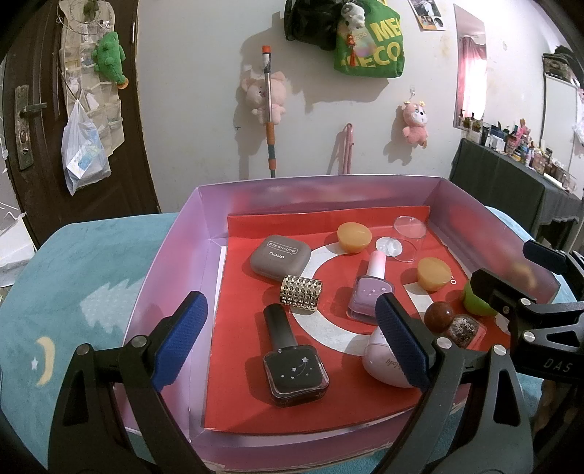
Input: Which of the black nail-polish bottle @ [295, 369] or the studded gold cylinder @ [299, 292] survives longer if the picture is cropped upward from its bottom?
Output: the studded gold cylinder
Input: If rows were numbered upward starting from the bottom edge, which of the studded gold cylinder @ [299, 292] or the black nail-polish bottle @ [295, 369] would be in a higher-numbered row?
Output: the studded gold cylinder
